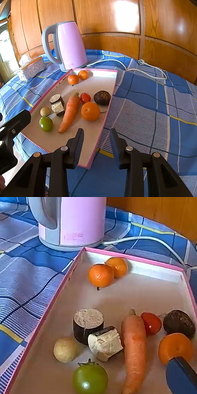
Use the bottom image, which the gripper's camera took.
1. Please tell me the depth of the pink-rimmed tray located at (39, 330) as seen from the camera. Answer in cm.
22.3 cm
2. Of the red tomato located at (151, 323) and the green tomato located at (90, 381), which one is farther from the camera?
the red tomato
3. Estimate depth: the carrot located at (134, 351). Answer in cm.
21.2 cm
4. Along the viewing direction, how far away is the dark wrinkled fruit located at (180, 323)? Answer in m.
0.248 m
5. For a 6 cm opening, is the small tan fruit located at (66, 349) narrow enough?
yep
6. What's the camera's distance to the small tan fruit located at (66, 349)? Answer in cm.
20.6 cm
